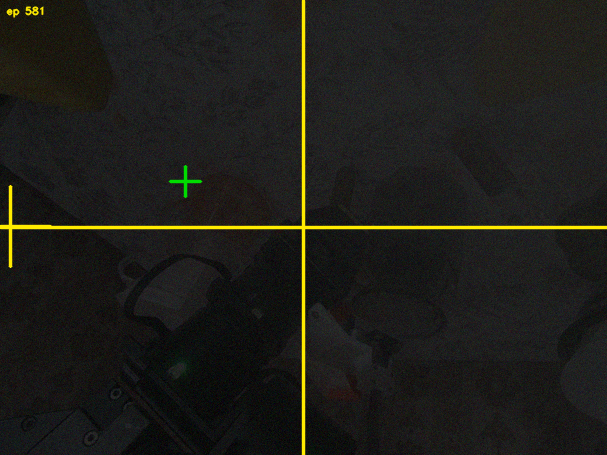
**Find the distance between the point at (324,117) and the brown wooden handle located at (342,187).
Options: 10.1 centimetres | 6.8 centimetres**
6.8 centimetres

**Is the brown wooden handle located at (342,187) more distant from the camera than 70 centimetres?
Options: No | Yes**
No

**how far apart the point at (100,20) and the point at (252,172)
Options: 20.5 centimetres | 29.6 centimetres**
20.5 centimetres

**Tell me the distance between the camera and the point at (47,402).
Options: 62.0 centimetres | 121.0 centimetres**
62.0 centimetres

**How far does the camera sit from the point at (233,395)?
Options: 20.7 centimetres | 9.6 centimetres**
20.7 centimetres

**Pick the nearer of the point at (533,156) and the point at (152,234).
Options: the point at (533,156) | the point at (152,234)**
the point at (533,156)

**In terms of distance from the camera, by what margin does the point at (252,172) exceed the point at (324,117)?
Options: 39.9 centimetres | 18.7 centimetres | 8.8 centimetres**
8.8 centimetres

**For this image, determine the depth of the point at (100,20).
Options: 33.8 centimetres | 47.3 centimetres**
33.8 centimetres

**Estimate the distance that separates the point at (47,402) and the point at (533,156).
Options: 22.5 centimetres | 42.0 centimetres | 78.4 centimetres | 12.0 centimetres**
78.4 centimetres

